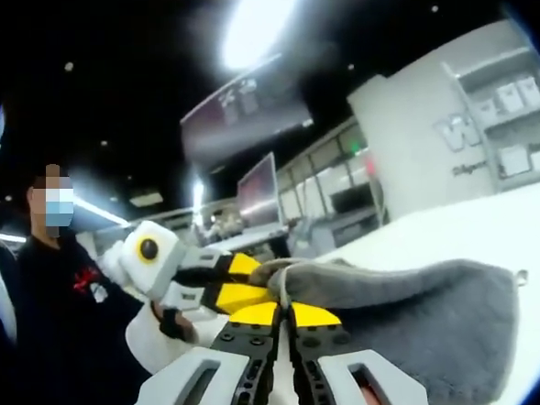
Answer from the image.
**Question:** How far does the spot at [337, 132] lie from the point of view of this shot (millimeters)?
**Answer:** That's 3866 millimeters.

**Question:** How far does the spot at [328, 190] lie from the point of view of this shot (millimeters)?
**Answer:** That's 4342 millimeters.

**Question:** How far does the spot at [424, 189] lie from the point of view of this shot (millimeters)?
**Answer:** That's 2007 millimeters.

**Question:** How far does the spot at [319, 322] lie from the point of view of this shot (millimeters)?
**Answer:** That's 79 millimeters.

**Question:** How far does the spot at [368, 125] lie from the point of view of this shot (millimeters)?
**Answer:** That's 2498 millimeters.

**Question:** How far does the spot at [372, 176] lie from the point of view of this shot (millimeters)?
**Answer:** That's 2516 millimeters.

